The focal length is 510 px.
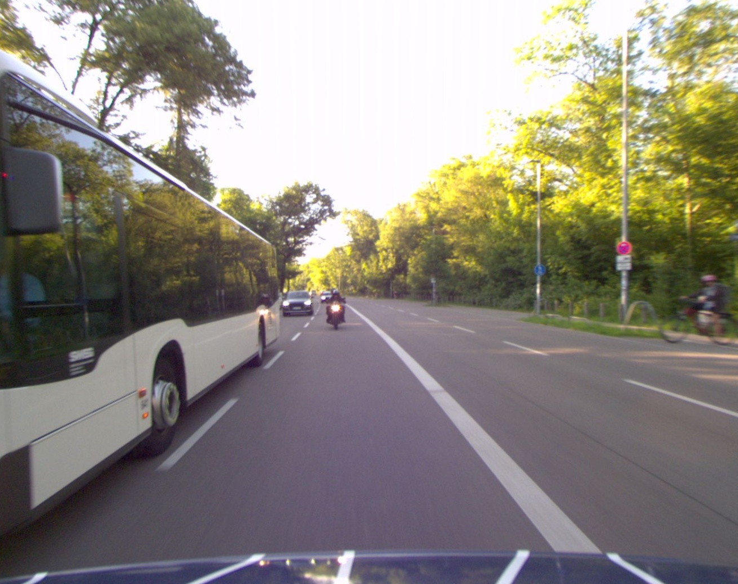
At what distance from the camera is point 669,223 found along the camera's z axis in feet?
97.0

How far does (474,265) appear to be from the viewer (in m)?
48.8

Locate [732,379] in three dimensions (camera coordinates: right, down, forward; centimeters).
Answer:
(580, 140, 845)

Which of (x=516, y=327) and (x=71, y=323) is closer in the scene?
(x=71, y=323)

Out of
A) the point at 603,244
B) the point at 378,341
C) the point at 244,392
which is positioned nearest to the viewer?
the point at 244,392

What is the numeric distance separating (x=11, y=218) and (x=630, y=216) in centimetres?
3141

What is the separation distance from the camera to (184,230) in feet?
19.1

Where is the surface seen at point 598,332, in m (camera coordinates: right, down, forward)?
(7.02, 1.23, 16.02)

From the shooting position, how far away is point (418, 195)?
203ft

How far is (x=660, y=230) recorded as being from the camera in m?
29.1

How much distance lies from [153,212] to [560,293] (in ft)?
91.8

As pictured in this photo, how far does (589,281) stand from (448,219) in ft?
85.1

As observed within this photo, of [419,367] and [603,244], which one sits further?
[603,244]

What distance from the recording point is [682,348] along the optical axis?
1234cm

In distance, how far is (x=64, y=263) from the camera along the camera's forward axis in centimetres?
373

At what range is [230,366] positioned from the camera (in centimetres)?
777

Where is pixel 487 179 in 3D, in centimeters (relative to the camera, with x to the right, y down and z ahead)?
(1123, -1072, 4964)

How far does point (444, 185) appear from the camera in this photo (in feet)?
197

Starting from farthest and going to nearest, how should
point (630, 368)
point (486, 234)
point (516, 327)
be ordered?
point (486, 234), point (516, 327), point (630, 368)

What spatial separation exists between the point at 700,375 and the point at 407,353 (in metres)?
5.91

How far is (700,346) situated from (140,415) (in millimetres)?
13508

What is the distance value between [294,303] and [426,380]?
79.4 feet
